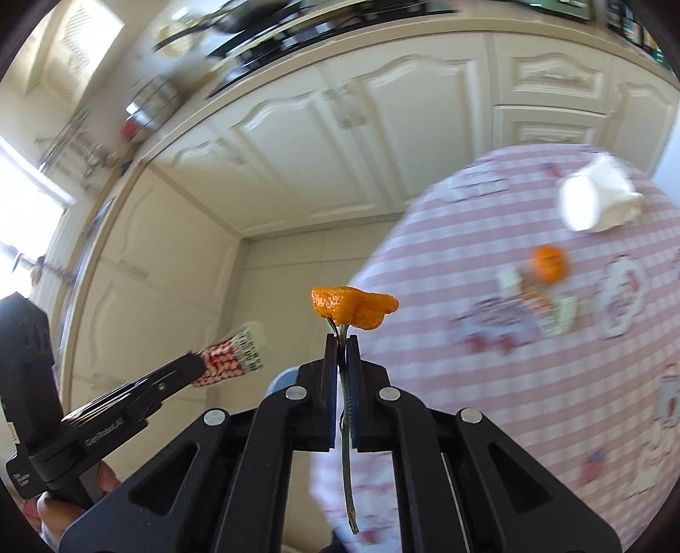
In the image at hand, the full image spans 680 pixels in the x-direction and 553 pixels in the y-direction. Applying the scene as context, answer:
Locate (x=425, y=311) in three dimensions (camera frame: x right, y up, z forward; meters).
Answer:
(0.073, -0.030, 0.214)

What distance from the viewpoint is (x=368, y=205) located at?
100.6cm

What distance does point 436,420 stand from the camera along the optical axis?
0.068 meters

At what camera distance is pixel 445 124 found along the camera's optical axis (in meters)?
0.598

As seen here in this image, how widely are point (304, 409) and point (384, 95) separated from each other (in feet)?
2.304

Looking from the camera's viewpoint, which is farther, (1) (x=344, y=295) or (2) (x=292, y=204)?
(2) (x=292, y=204)

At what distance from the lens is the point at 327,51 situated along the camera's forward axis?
439 millimetres

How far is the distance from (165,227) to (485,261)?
1.119 metres

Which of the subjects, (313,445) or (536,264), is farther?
(536,264)

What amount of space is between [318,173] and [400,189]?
0.972 ft

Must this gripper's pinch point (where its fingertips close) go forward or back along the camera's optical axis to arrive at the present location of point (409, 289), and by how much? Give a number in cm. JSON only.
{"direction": "forward", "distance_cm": 9.8}

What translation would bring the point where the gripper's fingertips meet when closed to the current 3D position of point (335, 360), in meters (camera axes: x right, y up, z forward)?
(-0.003, 0.003, -0.030)

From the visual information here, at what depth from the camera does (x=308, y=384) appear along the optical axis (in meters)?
0.086

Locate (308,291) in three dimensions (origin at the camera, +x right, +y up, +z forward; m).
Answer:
(-0.138, -0.065, 1.150)

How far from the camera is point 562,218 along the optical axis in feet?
0.606

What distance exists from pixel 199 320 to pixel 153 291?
27.7cm

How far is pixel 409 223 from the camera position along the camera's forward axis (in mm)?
254

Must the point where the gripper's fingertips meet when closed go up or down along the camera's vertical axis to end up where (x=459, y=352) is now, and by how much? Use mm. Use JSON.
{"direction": "down", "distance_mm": 25}

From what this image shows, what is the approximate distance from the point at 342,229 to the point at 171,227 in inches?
30.55

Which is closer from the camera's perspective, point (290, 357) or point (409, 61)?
point (409, 61)

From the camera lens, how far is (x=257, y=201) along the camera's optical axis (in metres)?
1.045

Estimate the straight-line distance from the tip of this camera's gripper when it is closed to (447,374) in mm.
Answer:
110

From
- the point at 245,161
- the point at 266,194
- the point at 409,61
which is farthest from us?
the point at 266,194

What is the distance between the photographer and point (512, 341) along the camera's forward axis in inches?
6.83

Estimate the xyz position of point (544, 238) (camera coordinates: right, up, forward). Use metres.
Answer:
(0.192, 0.035, 0.188)

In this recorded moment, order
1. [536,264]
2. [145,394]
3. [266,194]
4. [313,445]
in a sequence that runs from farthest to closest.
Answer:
[266,194]
[536,264]
[145,394]
[313,445]

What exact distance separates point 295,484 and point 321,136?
4.154 feet
